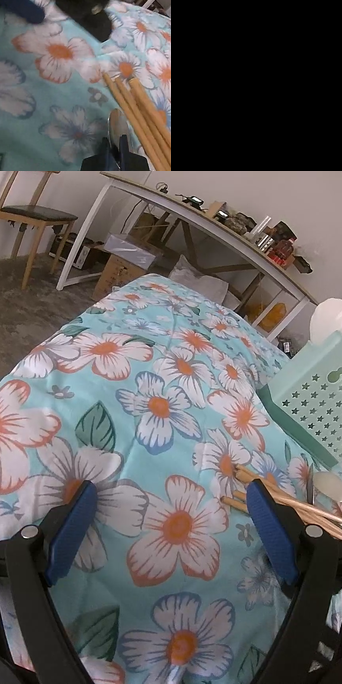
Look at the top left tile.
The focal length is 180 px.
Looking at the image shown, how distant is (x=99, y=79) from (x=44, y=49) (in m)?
0.054

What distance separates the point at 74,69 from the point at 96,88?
2.4 cm

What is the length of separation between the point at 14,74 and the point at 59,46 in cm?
4.9

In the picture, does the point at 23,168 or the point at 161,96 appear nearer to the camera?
the point at 23,168

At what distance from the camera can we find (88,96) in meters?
0.138

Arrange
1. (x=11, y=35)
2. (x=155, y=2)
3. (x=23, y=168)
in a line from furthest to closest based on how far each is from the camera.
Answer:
(x=155, y=2) > (x=11, y=35) > (x=23, y=168)

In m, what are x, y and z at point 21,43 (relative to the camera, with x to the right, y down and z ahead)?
(-0.052, -0.034, 0.137)

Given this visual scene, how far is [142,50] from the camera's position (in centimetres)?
21.7

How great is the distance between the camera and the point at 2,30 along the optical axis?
135 mm

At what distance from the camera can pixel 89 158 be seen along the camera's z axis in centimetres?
9.3

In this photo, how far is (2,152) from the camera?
0.087 metres

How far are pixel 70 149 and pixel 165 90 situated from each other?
13.7cm

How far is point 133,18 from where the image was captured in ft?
0.777

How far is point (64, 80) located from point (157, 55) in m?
0.141

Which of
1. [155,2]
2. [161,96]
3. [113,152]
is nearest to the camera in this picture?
[113,152]

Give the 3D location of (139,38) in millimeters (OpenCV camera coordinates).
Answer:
(69, -63, 225)

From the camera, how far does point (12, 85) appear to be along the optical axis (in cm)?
11.5

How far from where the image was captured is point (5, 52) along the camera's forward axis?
12.7 cm

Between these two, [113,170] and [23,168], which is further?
[113,170]

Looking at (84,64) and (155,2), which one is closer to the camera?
(84,64)

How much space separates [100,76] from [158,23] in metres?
0.242

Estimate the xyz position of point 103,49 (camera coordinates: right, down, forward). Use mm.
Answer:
(18, -36, 178)

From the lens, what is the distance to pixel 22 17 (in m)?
0.151
